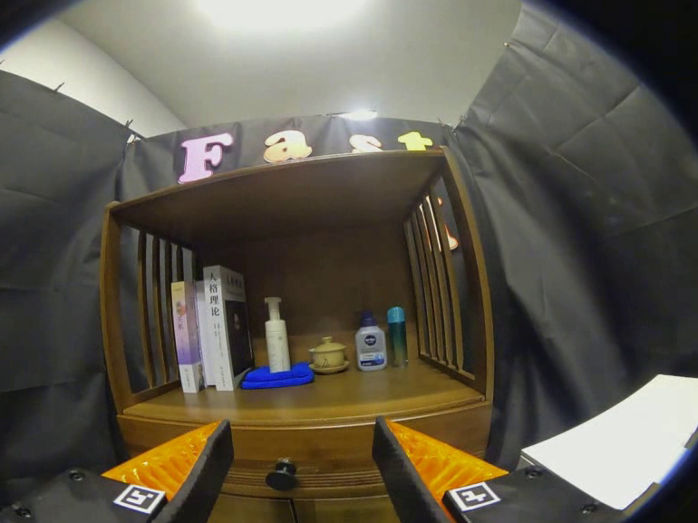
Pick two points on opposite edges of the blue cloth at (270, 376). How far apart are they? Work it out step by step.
Actual span ≈ 13.3 cm
Edge pixels: (243, 379), (312, 372)
Apparent span = √((312 − 243)² + (379 − 372)²) = 69 px
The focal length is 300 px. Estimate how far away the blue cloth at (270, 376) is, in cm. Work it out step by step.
Depth = focal length × actual span / apparent span = 300 × 13.3 / 69 = 57.8 cm
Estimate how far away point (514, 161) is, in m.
0.899
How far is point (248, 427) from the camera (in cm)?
35.1
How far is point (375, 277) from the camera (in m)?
0.692
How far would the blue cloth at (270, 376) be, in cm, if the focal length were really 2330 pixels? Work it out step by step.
Depth = focal length × actual span / apparent span = 2330 × 13.3 / 69 = 449.1 cm
